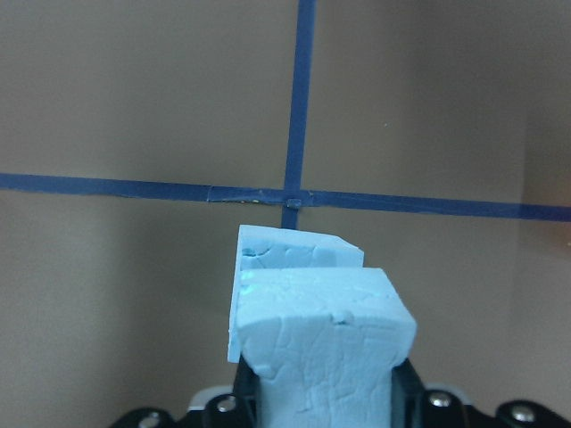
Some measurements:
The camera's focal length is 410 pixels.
**At what distance from the camera does the spot at (369, 298) appear?
(A) 0.139m (B) 0.098m (C) 0.196m (D) 0.070m**
A

**At what distance from the camera does the spot at (457, 218) appear?
(A) 0.265m (B) 1.209m (C) 0.566m (D) 0.124m**
A

**At what distance from the camera does the spot at (74, 266) appear?
(A) 0.528m (B) 0.243m (C) 1.145m (D) 0.112m**
B

**At what distance from the camera does the held block at (323, 343) appear?
(A) 0.128m (B) 0.091m**
A

**At what distance from the camera does the spot at (450, 109) appear?
(A) 0.258m (B) 0.487m**
A

**At what distance from the camera does the spot at (467, 179) appear?
(A) 0.263m (B) 0.417m**
A

**Is the spot at (196, 369) nearer than 0.3m to the camera or not?
(A) Yes (B) No**
A

